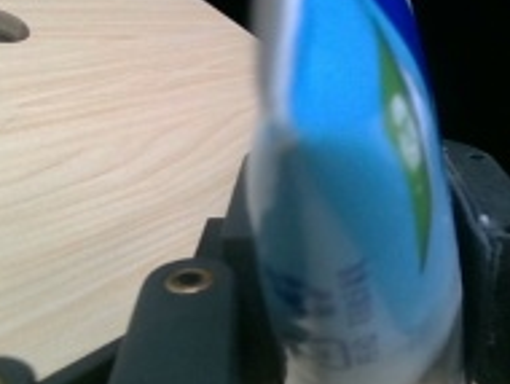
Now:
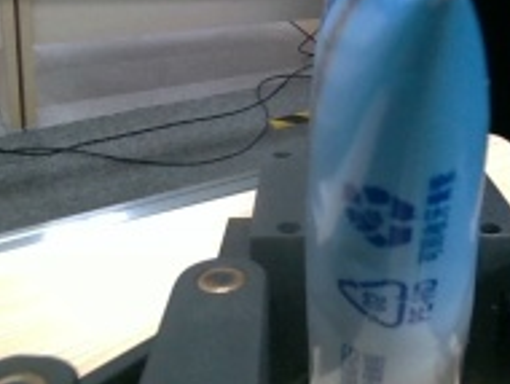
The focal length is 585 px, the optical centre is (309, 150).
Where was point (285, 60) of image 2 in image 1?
out of view
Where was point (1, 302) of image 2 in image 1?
out of view
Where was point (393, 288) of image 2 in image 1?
moved
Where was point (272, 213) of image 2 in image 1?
on the gripper
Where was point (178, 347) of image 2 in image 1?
on the gripper
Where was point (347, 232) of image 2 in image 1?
on the gripper
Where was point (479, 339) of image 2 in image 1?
on the gripper
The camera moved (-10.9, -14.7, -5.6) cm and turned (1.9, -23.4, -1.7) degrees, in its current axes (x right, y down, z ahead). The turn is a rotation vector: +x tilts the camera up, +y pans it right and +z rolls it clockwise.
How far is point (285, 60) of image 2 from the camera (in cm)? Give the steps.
Match in image 1: out of view, so can't triangulate
Depth ≈ 219.1 cm
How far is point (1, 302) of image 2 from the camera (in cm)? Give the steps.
Match in image 1: out of view, so can't triangulate
Depth ≈ 37.0 cm
